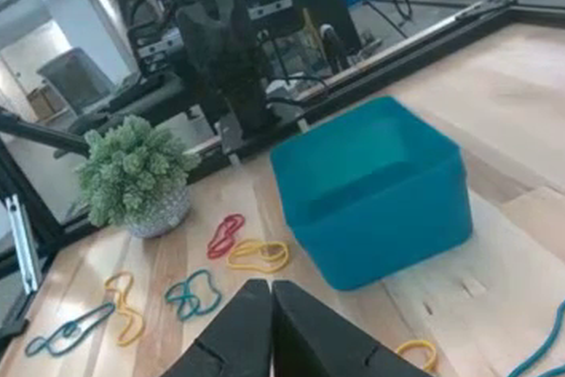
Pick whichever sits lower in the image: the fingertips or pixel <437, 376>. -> Pixel <437, 376>.
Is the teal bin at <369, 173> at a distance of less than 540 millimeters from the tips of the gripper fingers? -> Yes.
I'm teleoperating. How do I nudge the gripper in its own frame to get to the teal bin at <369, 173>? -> 127 millimeters right; 83 millimeters down; 372 millimeters forward.
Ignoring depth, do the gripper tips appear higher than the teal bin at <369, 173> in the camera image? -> No.
